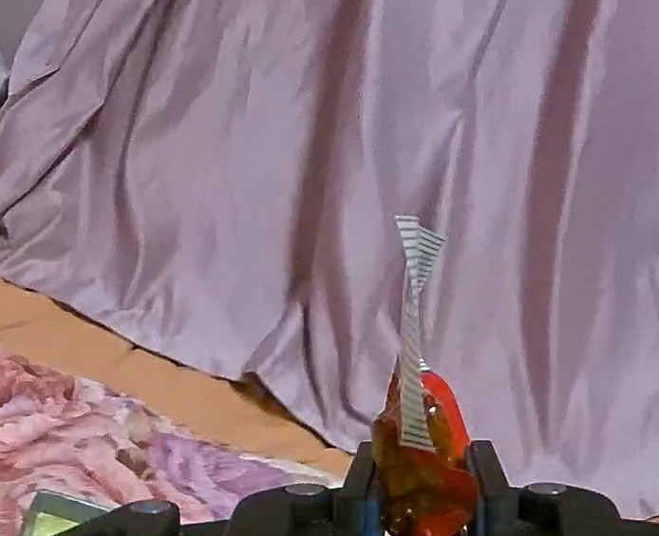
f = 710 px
Prompt: The spot at pixel <129, 28> vs the red snack packet at <433, 490>: how much deeper into the scene is the first, in cm?
Response: 75.3

Prompt: The spot at pixel <237, 221> — depth, in cm?
Response: 89.9

